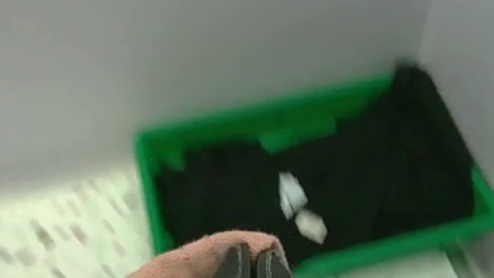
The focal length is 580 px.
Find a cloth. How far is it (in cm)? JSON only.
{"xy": [390, 173], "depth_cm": 68.5}
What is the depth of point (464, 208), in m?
0.65
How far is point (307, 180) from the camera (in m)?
0.69
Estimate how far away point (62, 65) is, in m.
0.62
